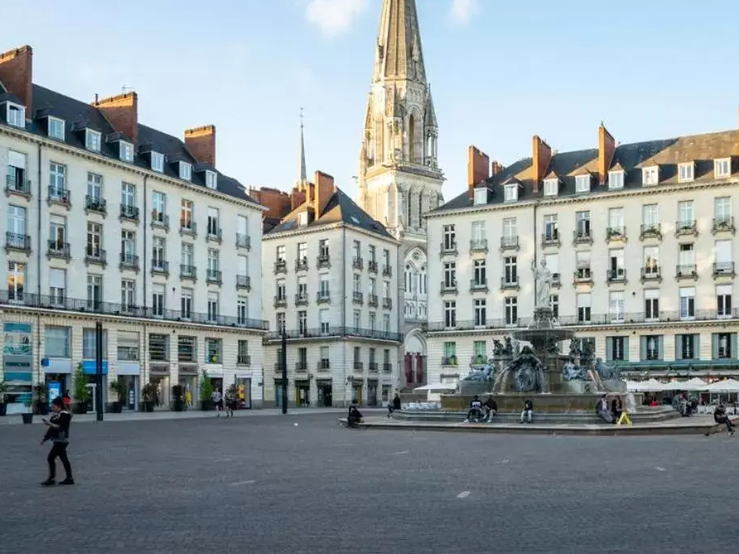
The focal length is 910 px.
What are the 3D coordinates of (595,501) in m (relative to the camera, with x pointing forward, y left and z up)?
(13.96, -3.53, -3.51)

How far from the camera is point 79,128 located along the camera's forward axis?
5936cm

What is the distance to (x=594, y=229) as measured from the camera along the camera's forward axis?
6766 cm

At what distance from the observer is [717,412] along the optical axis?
3546 centimetres

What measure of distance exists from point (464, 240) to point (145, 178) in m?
25.3

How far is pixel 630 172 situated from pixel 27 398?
4489 centimetres

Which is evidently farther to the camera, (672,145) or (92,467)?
(672,145)

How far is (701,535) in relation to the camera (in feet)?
35.8

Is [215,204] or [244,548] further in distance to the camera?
[215,204]

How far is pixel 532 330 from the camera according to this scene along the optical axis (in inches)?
1500

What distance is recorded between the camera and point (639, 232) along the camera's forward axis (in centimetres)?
6614

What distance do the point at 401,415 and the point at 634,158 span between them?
127ft

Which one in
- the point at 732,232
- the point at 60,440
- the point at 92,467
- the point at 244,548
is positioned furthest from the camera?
the point at 732,232

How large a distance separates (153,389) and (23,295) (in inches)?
473

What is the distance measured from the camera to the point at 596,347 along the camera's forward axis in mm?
67257

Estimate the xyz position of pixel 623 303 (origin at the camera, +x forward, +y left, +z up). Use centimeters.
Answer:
(6659, -1880, -198)

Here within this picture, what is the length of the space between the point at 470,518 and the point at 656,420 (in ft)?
85.2

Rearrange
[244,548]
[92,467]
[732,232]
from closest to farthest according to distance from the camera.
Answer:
[244,548] < [92,467] < [732,232]

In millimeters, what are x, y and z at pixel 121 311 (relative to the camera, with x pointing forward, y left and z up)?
(60444, 16409, -2323)

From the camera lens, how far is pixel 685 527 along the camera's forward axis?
11474mm

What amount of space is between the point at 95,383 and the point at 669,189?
137 ft

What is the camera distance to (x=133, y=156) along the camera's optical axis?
2487 inches
